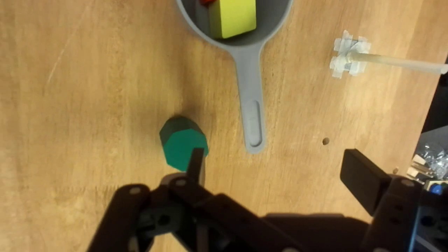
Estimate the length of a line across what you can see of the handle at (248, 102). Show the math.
Physical size ~ 8.5 cm
Edges: (246, 47), (250, 153)
Size in the image = sqrt((250 - 246)**2 + (153 - 47)**2) = 106 px
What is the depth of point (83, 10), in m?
0.198
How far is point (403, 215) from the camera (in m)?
0.087
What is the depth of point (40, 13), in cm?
19.0
